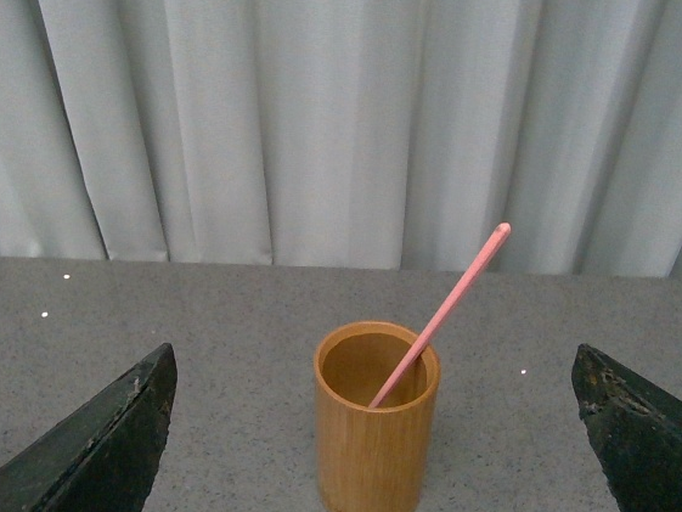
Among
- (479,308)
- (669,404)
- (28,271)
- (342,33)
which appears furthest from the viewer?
(28,271)

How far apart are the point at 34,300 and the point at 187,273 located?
17.8 centimetres

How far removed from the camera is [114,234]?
2.004 feet

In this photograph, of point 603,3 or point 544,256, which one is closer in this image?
point 603,3

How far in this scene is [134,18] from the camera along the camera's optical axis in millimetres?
500

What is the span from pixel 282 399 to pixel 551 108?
0.440 metres

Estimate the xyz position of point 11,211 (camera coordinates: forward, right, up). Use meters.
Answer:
(0.610, -0.429, 0.058)

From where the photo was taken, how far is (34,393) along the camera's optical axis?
17.46 inches

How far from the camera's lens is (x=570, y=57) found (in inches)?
20.94

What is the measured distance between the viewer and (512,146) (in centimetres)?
57.9

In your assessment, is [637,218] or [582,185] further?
[637,218]

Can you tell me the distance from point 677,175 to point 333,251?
422 millimetres

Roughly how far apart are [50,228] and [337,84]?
1.363 feet

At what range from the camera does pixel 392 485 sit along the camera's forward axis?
1.045 ft

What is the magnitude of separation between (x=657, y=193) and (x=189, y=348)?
1.915 feet

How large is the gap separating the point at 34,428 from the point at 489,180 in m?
0.534

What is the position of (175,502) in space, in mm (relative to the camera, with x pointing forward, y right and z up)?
(357, -123, -184)

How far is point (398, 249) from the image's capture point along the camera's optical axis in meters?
0.633

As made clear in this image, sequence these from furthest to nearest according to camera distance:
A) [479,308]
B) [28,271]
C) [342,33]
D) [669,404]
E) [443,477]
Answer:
[28,271], [479,308], [342,33], [443,477], [669,404]

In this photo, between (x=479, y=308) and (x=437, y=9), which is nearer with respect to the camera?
(x=437, y=9)

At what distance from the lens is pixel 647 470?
82mm

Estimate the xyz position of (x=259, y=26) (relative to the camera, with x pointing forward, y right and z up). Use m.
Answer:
(0.500, -0.086, 0.242)

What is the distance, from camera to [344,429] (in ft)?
0.969
